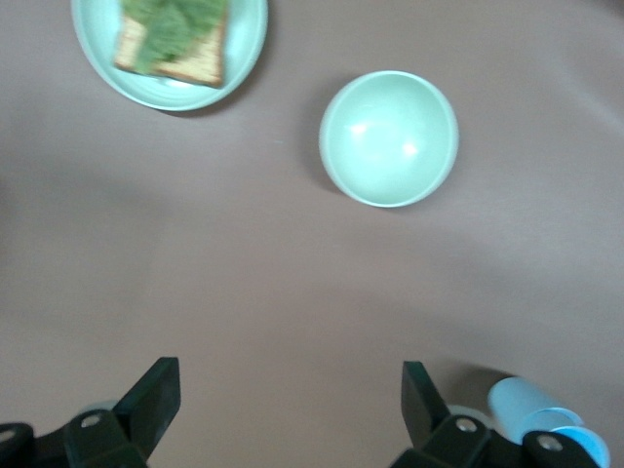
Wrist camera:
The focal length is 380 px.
distance camera the pale green bowl at (x=388, y=126)
Tell me briefly.
42.2 cm or so.
Is the target, the pale green bowl at (x=388, y=126), left or right of where the fingers are? Tell me briefly.
Right for the pale green bowl at (x=388, y=126).
